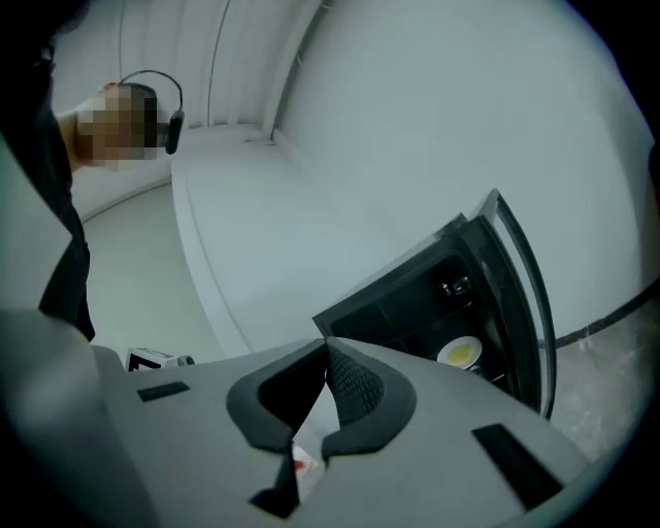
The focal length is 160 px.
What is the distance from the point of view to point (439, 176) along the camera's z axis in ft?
2.035

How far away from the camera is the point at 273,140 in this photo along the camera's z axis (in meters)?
1.369

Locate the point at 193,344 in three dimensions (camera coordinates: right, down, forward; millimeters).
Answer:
(-670, 410, 566)

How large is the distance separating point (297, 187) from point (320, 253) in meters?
0.622

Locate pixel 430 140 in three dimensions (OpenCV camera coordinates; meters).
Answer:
(0.502, -0.602, 0.572)

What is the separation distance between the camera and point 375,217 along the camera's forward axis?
95.9 cm

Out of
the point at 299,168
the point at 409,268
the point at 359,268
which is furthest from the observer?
the point at 299,168

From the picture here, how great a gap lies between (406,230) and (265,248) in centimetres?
81.8

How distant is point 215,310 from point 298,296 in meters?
0.404

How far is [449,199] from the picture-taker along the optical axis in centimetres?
63.0

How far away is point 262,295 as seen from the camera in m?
0.711

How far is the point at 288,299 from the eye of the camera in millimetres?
758

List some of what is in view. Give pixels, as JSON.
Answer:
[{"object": "yellow-food plate", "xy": [460, 353]}, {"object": "fridge", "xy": [414, 300]}]

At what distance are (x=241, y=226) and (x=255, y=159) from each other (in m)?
0.768

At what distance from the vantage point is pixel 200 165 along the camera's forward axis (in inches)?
34.10

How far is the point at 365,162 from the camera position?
86.8 cm

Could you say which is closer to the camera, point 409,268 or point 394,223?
point 409,268

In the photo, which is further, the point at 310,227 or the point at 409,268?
the point at 310,227
